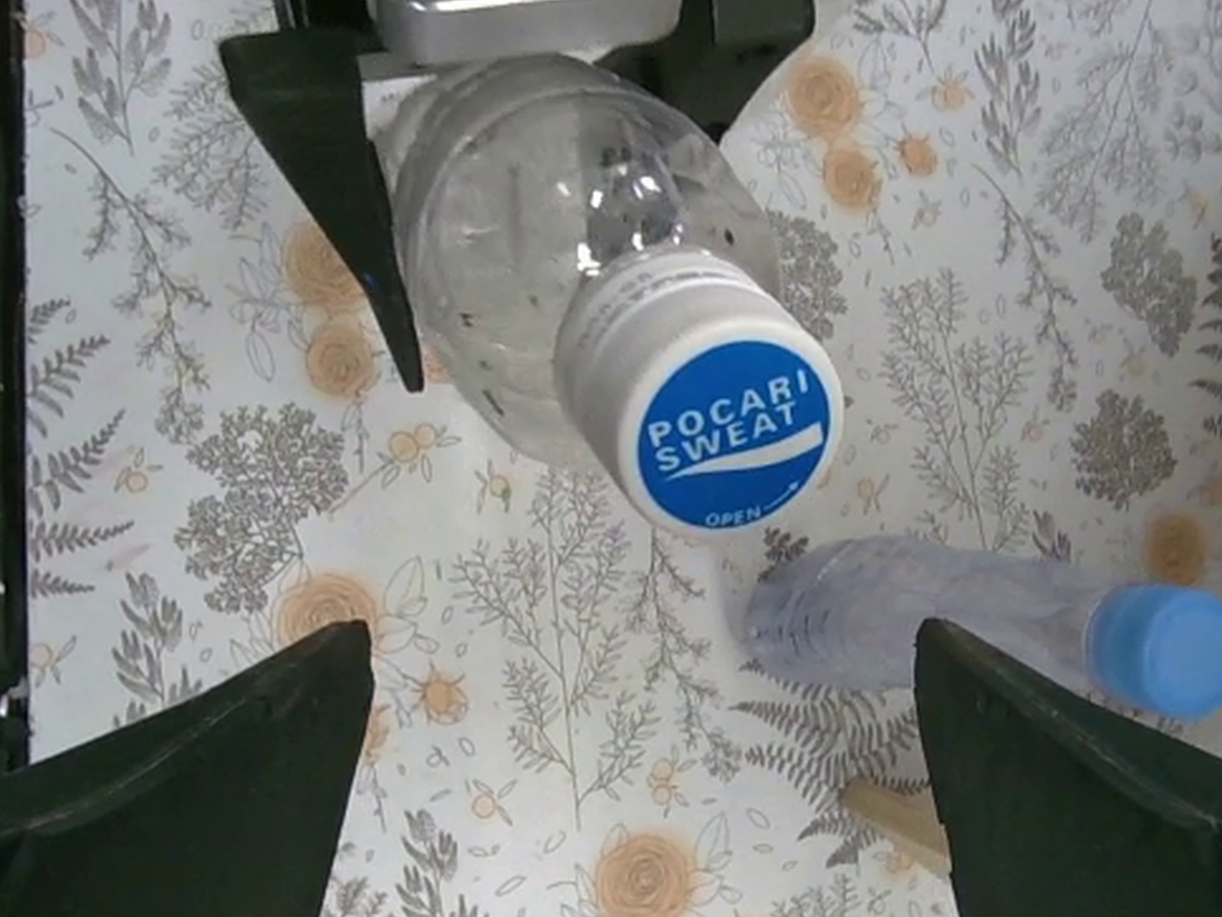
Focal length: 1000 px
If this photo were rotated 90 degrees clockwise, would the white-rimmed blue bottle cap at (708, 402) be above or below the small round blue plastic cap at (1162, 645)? above
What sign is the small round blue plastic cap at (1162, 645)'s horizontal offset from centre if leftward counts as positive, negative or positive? negative
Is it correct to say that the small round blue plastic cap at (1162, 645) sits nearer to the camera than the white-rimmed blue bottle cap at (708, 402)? no
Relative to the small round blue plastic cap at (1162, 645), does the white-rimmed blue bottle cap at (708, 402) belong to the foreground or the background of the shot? the foreground
